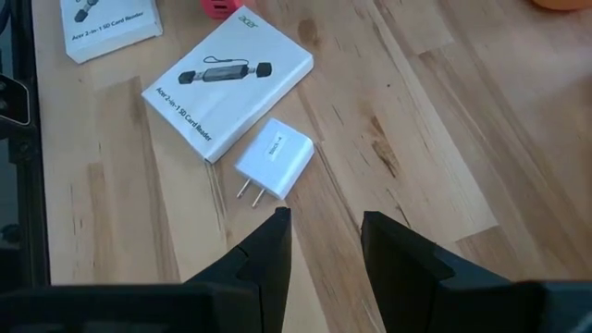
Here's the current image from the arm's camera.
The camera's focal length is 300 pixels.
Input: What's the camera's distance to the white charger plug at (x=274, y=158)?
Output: It's about 20.3 cm away.
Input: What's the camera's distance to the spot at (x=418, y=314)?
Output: It's about 6.5 cm away.
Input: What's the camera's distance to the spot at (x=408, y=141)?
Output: It's about 22.6 cm away.
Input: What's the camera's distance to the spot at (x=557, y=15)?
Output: It's about 24.7 cm away.
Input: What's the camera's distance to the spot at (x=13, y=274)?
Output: It's about 22.1 cm away.
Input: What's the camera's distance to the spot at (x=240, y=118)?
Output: It's about 22.8 cm away.
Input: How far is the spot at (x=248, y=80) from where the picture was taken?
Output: About 23.8 cm from the camera.
